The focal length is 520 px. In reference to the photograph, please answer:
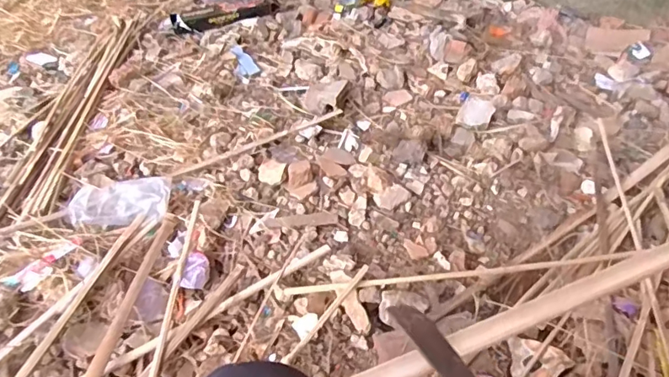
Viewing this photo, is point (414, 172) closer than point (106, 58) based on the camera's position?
Yes

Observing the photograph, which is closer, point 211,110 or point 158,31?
point 211,110

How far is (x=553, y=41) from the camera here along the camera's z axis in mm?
1766

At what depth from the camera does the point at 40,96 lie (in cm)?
150.2

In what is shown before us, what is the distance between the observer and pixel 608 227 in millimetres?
1125

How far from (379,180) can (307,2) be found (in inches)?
40.22

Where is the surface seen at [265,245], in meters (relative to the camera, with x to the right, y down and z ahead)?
(-0.146, 0.120, 1.101)

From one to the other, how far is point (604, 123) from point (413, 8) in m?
0.819

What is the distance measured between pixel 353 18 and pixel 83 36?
932mm

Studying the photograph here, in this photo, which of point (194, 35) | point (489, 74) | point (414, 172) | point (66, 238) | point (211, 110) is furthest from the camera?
point (194, 35)

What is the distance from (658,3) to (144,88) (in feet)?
5.630

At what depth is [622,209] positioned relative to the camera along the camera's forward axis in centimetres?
115.1

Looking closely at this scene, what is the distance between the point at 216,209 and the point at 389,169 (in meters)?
0.425

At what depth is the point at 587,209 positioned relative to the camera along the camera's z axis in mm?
1186

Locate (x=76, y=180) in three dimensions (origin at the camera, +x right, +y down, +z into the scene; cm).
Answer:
(-60.9, -2.0, 122.0)

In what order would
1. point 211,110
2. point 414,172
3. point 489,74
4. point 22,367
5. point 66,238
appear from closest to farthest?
point 22,367, point 66,238, point 414,172, point 211,110, point 489,74

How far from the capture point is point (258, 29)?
1768mm

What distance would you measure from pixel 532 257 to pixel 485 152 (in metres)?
0.351

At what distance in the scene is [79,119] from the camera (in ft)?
4.541

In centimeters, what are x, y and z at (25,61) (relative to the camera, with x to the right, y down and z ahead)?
(-96.9, -39.7, 162.4)

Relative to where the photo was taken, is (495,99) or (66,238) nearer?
(66,238)

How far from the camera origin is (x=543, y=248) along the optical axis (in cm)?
108.5

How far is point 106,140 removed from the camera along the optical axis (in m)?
1.319
